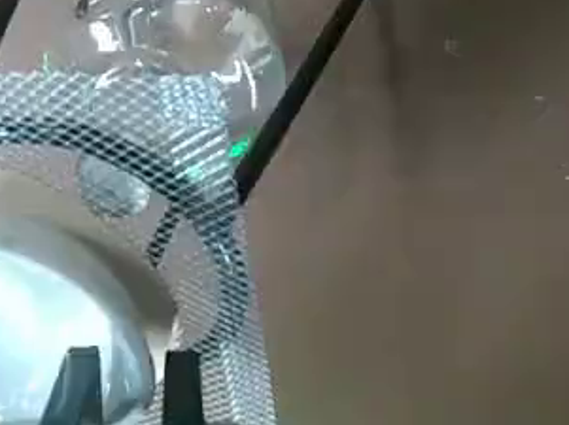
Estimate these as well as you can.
Could you estimate how far the surface at (263,204) is from the camera? Report lengths in mm.
308 mm
Could you estimate how far the surface at (74,308) is from the camera? Report lengths in mm.
149 mm
Could you estimate how far the surface at (91,227) is from the camera? Report lengths in mm.
145 mm
Could you estimate how far the surface at (518,99) is from the camera? Report lengths in mm.
260 mm
